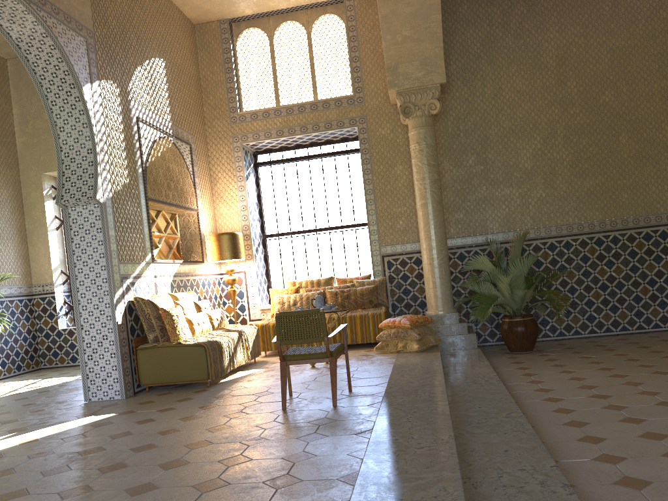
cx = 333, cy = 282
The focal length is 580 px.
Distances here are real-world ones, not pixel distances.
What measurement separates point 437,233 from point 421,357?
3216mm

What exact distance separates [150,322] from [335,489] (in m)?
6.27

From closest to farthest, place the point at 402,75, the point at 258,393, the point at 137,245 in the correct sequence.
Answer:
the point at 258,393, the point at 137,245, the point at 402,75

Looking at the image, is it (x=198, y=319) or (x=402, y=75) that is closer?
(x=198, y=319)

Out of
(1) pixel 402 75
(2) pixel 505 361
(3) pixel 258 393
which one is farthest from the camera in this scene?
(1) pixel 402 75

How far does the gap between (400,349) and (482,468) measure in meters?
6.03

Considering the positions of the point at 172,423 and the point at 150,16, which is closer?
the point at 172,423

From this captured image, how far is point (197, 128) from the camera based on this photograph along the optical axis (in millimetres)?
13463

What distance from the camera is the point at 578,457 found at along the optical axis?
5.44 meters

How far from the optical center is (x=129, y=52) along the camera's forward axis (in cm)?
1050

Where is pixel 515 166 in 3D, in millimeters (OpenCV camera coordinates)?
(4035, -2603, 12876)

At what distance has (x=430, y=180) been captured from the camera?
40.2 ft

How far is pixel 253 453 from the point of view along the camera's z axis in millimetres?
5424

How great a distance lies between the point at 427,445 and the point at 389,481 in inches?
34.8

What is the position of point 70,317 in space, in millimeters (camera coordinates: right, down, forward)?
(-6963, 913, 15241)

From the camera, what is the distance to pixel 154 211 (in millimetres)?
11498

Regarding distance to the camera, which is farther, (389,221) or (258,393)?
(389,221)

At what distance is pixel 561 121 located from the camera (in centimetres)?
1270

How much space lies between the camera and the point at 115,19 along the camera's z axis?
10.1 m

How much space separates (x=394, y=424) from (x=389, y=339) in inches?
205

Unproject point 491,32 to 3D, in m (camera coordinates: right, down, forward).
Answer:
(3.51, -5.58, 12.88)

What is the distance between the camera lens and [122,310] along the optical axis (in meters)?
9.34

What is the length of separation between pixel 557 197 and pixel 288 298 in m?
6.38
